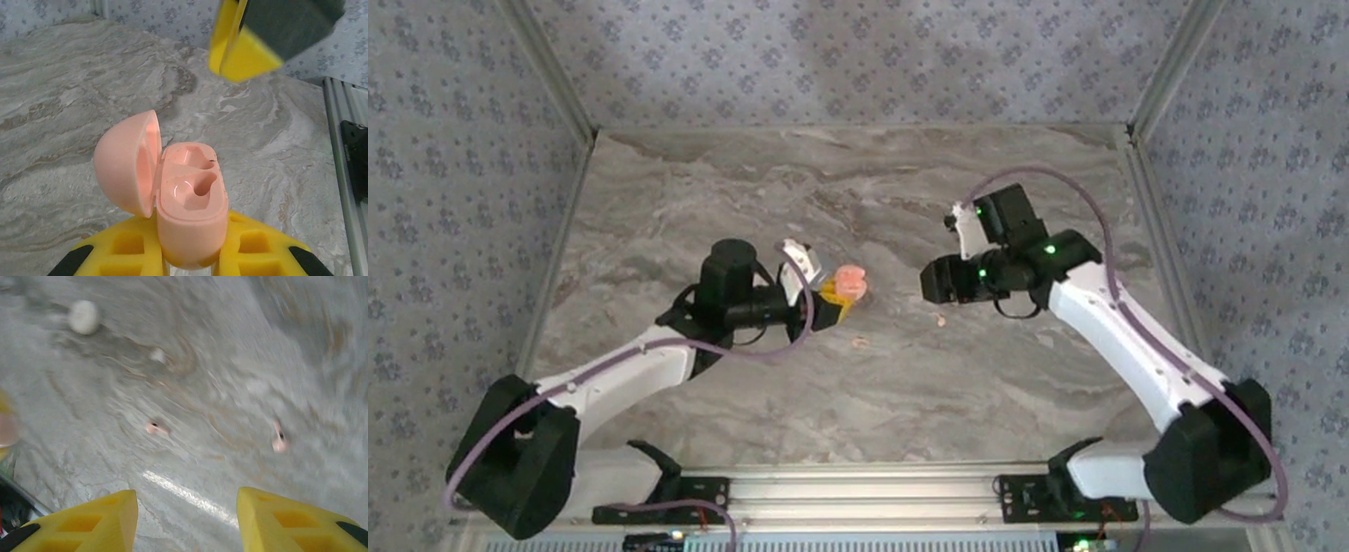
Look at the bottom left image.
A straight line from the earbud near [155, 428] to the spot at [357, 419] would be 213mm long.
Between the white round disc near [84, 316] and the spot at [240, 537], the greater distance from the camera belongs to the white round disc near [84, 316].
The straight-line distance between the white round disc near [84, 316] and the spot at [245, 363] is 245mm.
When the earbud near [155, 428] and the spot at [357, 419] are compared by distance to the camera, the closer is the spot at [357, 419].
